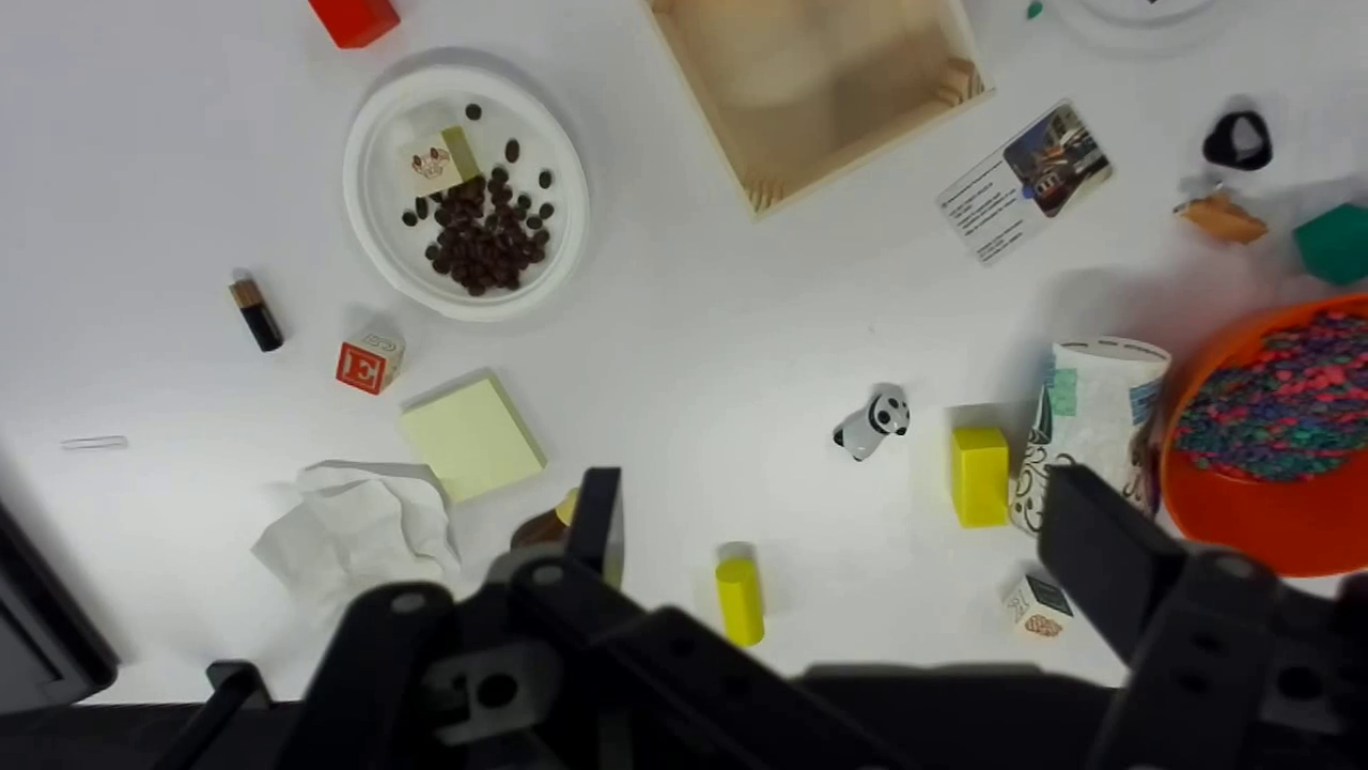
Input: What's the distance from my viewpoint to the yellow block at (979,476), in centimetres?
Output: About 49.8 cm.
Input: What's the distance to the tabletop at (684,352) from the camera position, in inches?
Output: About 20.4 in.
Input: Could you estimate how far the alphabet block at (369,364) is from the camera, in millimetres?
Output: About 511 mm.
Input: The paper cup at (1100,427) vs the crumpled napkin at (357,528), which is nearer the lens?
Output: The paper cup.
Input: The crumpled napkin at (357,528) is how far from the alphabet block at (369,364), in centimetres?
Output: About 16.1 cm.
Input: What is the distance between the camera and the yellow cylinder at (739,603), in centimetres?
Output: About 56.8 cm.
